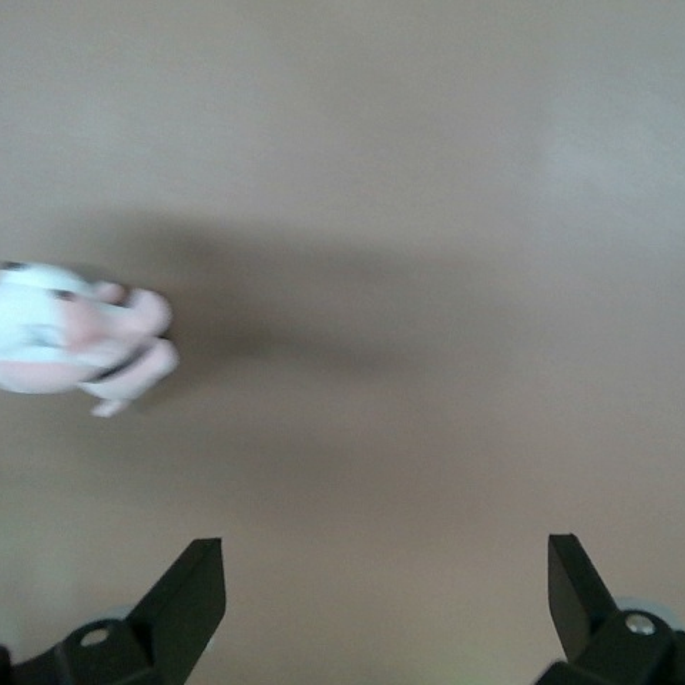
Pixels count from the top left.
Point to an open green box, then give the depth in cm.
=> can't see any open green box
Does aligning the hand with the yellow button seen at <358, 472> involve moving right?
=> no yellow button in this image
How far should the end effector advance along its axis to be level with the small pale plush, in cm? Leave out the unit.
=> 30.3
